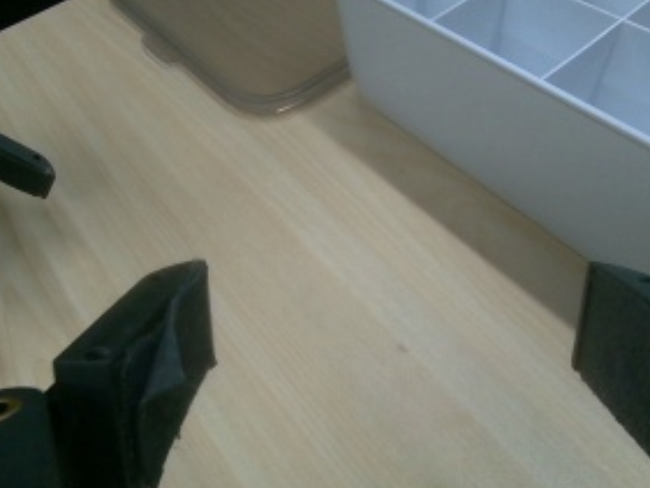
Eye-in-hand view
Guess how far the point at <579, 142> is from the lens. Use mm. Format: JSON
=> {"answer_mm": 166}
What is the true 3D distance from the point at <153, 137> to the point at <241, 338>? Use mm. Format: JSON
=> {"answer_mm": 145}
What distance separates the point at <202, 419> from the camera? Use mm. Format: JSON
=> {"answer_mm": 202}
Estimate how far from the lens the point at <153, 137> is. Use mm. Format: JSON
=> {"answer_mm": 299}
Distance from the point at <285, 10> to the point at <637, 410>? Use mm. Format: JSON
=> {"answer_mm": 333}
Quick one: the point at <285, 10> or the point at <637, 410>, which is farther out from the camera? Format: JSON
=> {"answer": "point at <285, 10>"}
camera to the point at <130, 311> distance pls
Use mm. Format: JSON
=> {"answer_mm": 78}
